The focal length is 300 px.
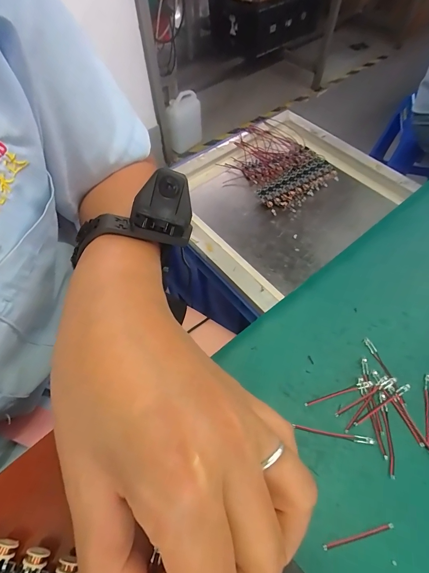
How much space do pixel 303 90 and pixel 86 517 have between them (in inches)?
82.39

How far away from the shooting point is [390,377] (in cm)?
20.4

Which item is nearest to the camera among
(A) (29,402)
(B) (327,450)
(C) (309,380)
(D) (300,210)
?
(B) (327,450)

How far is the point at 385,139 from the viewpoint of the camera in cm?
108.4

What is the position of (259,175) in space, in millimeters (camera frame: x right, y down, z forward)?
(90, -223, 601)

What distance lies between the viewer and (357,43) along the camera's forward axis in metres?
1.944

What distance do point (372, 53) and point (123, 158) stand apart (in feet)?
7.389

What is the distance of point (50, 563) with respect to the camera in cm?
13.2

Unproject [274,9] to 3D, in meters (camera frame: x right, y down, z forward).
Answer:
(0.293, -1.362, 1.462)

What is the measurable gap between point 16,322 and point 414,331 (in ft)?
0.907

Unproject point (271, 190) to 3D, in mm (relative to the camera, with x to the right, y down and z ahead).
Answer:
(110, -184, 570)

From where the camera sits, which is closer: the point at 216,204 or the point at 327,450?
the point at 327,450

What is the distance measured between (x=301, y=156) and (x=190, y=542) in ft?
2.157

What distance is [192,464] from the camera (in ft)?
0.292

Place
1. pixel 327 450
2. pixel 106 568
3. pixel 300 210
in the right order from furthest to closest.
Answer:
pixel 300 210 → pixel 327 450 → pixel 106 568

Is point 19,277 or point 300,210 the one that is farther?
point 300,210

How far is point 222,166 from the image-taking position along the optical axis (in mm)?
624

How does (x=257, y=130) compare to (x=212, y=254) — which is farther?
(x=257, y=130)

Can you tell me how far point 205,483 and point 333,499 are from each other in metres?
0.125

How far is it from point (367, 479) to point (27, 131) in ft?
0.911

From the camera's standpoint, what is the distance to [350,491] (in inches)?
6.78

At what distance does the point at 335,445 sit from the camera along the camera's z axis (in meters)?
0.185

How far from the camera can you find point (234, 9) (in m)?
1.603
